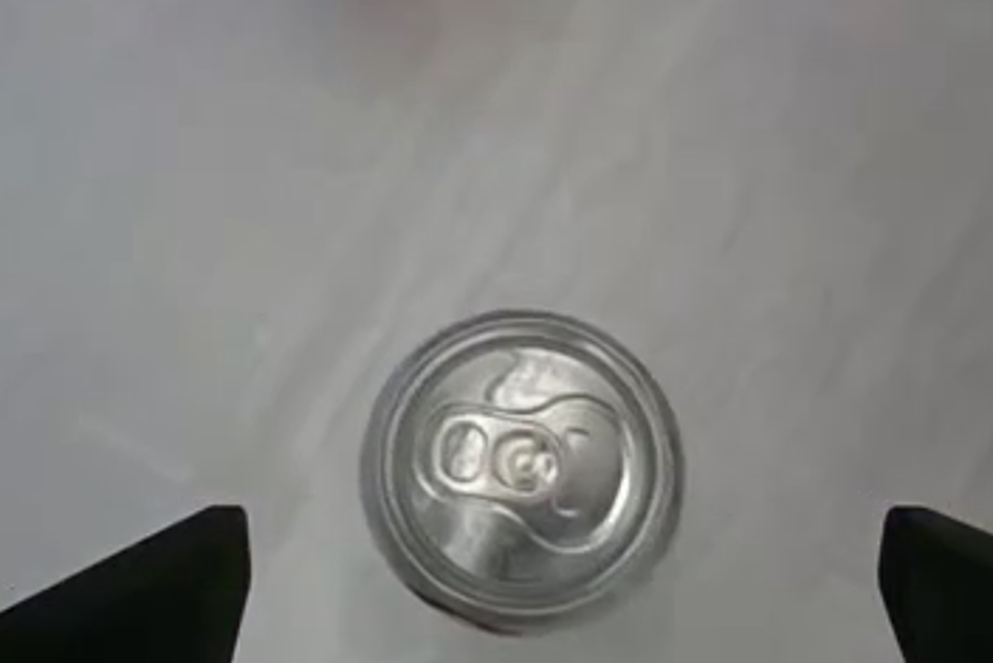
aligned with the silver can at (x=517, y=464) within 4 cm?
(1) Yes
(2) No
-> 1
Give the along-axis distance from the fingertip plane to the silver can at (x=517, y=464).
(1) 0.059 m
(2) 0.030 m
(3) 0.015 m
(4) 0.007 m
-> 1
